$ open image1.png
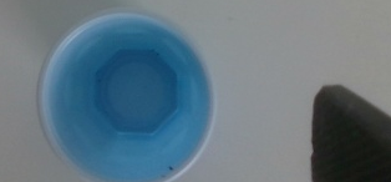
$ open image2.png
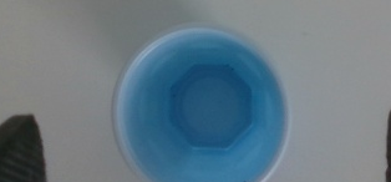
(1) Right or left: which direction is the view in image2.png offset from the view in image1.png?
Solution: left
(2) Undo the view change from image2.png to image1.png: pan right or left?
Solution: left
